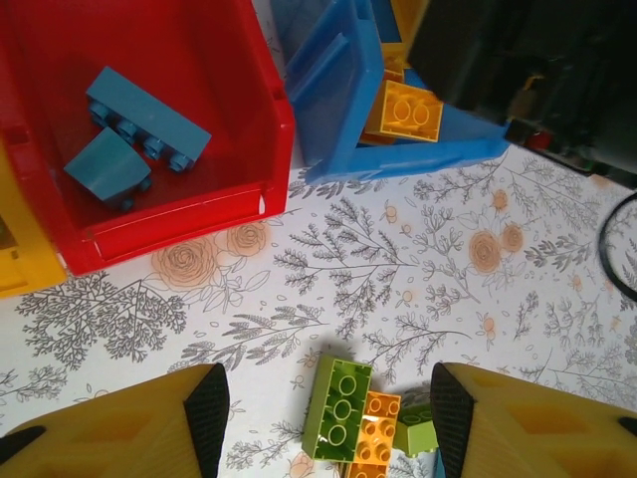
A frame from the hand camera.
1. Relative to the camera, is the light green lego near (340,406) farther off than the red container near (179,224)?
yes
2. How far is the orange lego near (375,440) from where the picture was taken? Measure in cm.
about 26cm
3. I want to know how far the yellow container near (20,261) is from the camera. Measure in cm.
about 17cm
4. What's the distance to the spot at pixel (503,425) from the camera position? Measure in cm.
about 6cm
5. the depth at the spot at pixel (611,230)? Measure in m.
about 0.45m
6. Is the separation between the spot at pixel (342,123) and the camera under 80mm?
no
